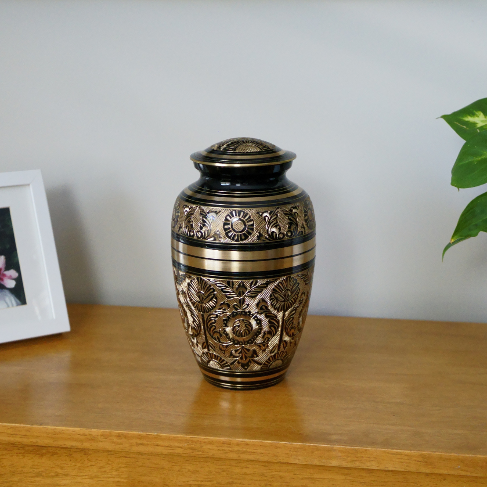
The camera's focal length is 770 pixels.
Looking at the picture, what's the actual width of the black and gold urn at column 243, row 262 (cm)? 14.4 cm.
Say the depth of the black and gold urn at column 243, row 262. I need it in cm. 77.7 cm.
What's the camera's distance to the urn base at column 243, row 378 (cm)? 84.0 cm.
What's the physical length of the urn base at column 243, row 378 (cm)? 8.6 cm.
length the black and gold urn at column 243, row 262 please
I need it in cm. 25.7 cm.
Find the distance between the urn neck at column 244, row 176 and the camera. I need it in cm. 79.1 cm.
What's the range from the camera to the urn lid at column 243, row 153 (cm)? 78.8 cm.
